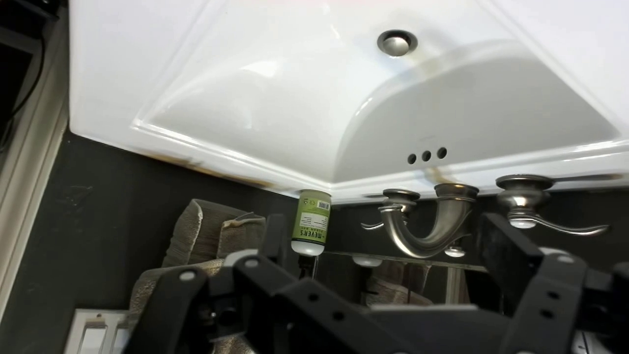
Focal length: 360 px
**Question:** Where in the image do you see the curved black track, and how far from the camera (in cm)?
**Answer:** I don't see any curved black track in this image.

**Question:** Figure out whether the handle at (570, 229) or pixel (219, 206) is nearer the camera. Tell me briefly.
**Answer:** That's the handle at (570, 229).

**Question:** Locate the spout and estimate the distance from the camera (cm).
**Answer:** (423, 249), 46.9 cm

